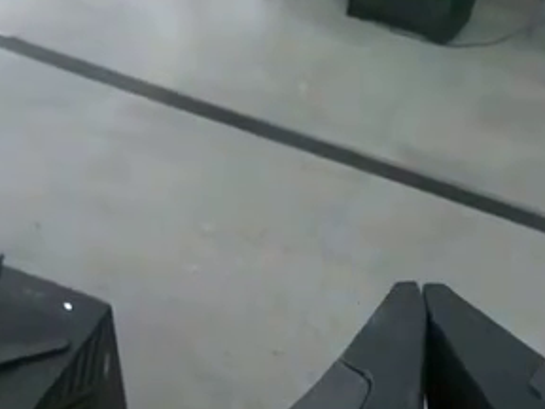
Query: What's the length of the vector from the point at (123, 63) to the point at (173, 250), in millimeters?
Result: It comes to 866 mm.
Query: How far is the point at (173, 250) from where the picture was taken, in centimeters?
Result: Roughly 156.0 cm.
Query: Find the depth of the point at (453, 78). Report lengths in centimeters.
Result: About 226.1 cm.
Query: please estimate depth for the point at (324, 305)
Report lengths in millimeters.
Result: Looks like 1465 mm.
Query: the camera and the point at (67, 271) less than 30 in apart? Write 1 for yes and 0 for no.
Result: 0
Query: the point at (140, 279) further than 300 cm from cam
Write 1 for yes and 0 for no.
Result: 0
